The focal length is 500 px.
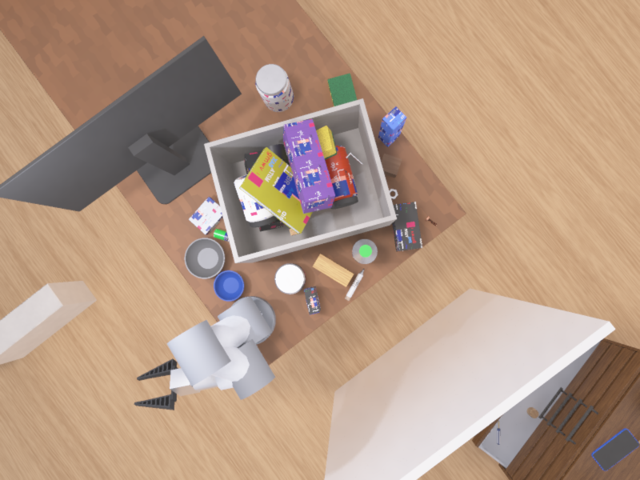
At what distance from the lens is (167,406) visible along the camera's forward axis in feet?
4.026

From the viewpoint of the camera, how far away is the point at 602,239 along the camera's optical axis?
220.5 centimetres

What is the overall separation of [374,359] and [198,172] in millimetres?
1243

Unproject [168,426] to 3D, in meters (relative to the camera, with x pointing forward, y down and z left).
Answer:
(2.288, 0.856, 0.694)

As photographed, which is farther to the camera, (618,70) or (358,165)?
(618,70)

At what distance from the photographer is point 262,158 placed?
1188 mm

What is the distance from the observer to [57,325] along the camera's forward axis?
224.5cm

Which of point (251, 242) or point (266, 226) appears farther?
point (251, 242)

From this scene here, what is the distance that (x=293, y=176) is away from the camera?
48.25 inches

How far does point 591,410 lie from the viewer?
1851 millimetres

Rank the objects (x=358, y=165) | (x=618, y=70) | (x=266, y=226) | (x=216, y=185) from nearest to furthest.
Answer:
(x=216, y=185)
(x=266, y=226)
(x=358, y=165)
(x=618, y=70)

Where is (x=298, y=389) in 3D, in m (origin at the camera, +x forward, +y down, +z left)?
(2.259, 0.675, 0.096)

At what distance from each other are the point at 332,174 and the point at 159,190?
524mm

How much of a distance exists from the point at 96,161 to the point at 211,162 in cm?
25.7

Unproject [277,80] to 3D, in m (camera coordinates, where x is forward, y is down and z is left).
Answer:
(1.284, -0.410, 0.110)

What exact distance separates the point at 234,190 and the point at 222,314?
33.9 centimetres

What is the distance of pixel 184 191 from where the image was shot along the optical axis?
1.430 metres

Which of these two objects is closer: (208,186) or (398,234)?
(398,234)

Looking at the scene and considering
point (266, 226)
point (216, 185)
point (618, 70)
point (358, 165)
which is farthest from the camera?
point (618, 70)

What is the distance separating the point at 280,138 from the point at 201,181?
11.46 inches

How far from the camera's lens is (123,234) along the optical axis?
2336mm

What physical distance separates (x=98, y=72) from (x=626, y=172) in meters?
2.149

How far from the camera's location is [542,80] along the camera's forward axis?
2.249 m
